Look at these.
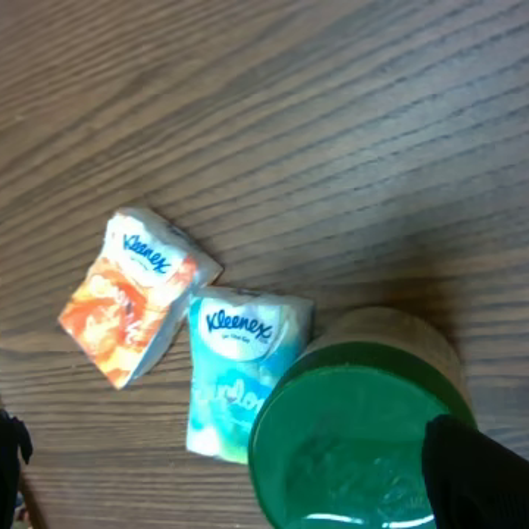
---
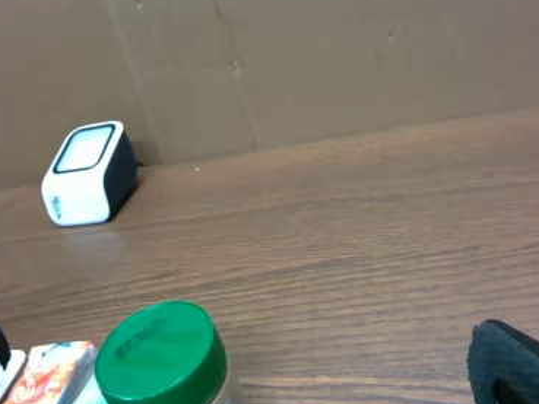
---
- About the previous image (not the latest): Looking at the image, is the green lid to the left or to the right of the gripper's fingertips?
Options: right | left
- right
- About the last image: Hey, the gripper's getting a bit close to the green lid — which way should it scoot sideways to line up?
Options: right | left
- left
